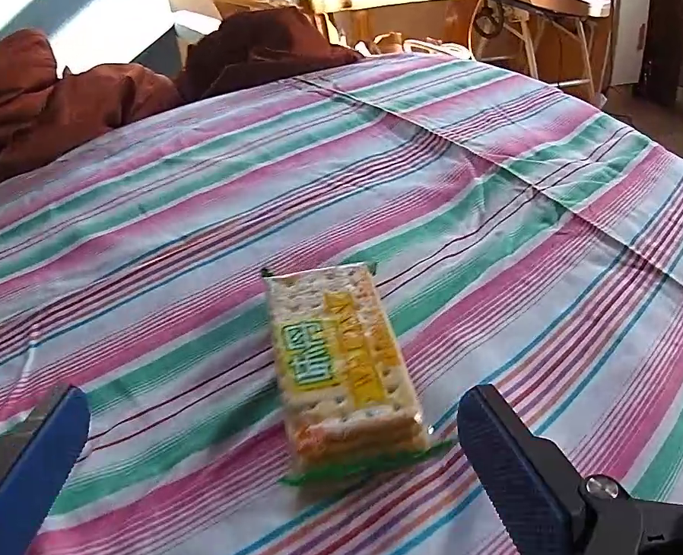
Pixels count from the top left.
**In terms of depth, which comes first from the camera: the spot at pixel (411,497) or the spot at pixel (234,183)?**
The spot at pixel (411,497)

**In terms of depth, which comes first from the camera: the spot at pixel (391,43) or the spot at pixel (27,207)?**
The spot at pixel (27,207)

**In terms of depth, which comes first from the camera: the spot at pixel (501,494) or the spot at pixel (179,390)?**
The spot at pixel (501,494)

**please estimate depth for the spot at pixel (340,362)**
About 17.0 cm

